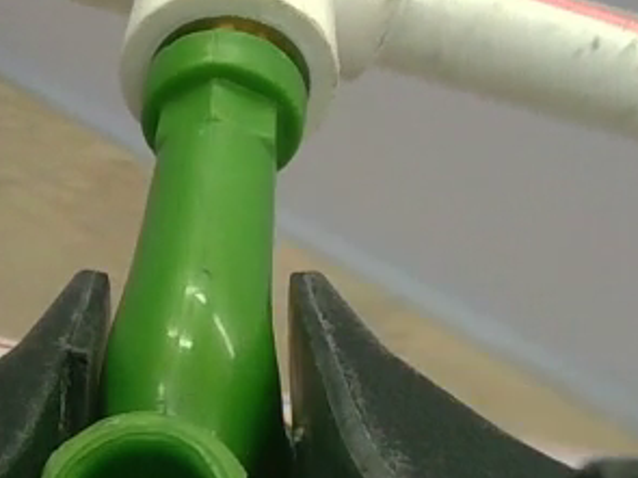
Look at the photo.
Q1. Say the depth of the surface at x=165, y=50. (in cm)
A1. 15.4cm

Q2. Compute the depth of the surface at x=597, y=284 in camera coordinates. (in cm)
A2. 68.9cm

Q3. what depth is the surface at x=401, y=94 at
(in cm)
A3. 66.5cm

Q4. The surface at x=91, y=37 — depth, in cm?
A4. 72.9cm

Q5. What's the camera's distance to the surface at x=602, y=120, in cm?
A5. 20.3cm

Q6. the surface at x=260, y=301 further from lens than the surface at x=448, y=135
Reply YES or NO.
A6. NO

